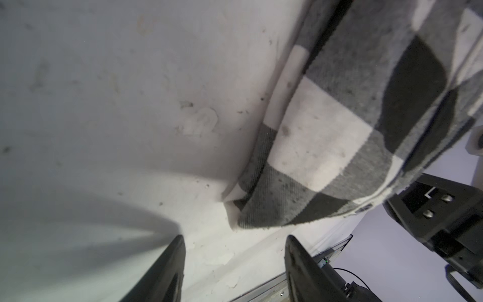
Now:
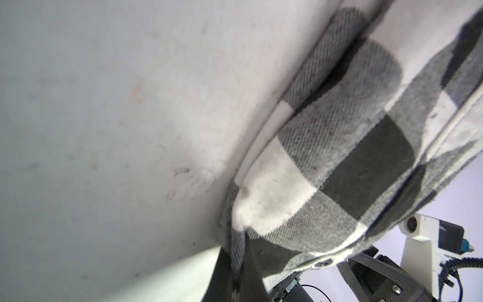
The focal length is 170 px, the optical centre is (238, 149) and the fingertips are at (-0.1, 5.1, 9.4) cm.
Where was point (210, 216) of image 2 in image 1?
[219, 159]
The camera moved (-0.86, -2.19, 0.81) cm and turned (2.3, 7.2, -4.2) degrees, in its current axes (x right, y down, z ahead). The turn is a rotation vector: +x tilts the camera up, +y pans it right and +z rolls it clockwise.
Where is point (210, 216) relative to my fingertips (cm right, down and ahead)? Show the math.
Match in image 1: (219, 159)
Lens distortion: small
With the camera's turn undone = (219, 159) rotated by (-2.3, -7.2, 4.2) degrees = (196, 164)
Disparity in y = 164 - 216 = -52 px
Pixels from centre = 164 - 149 = 15 px
Depth = (focal length · move down - pixels from centre · move ahead) / disparity = (170 · (-2.19) - 15 · 0.81) / (-52) = (-372.3 - 12.15) / (-52) = -384.45 / (-52) = 7.4 cm
Right of the camera ≈ -1.2 cm
Down from the camera ≈ 2.7 cm
From the fingertips = (right, down, depth) - fingertips = (-1.2, 2.7, 7.4) - (-0.1, 5.1, 9.4) = (-1.1, -2.4, -2.0) cm
Would the fingertips close on that exact spot? no
